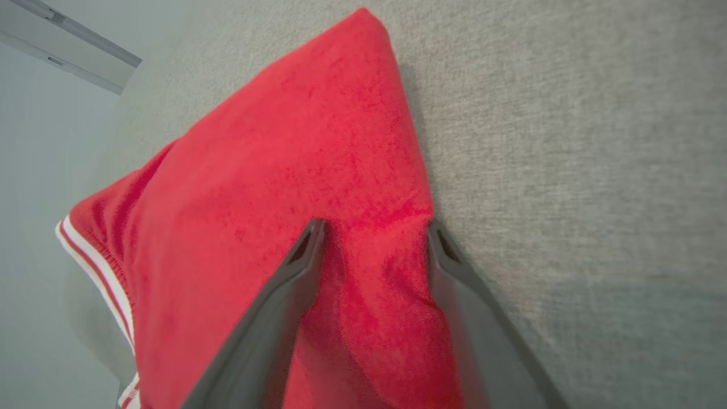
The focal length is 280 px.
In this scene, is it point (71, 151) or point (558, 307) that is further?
point (71, 151)

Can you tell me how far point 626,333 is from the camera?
0.232ft

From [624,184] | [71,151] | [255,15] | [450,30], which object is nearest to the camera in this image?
[624,184]

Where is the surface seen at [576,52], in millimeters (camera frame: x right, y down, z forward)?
(70, -49, 89)

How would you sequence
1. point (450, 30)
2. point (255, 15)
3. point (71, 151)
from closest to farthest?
point (450, 30)
point (255, 15)
point (71, 151)

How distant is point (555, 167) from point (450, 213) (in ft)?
0.12

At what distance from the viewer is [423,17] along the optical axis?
126 millimetres

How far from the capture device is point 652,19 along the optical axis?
0.08 meters

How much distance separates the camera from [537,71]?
0.10 m

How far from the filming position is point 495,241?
9.4 cm

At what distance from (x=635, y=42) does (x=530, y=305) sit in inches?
3.40

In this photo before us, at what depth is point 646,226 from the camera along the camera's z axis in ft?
0.23

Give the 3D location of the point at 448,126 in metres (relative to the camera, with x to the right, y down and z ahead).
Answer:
(0.034, -0.030, 0.111)

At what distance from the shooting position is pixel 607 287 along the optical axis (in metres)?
0.07

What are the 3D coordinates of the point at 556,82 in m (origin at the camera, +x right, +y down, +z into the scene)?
(0.064, -0.040, 0.091)

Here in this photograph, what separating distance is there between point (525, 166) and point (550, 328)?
51 mm

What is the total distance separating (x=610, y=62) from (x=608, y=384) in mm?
94

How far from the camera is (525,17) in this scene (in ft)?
0.33

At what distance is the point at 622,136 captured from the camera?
7.8cm

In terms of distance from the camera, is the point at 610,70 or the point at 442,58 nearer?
the point at 610,70

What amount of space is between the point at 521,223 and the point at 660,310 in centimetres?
3.9

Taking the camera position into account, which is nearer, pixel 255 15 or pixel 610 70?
pixel 610 70

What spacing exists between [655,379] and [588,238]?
0.04 metres
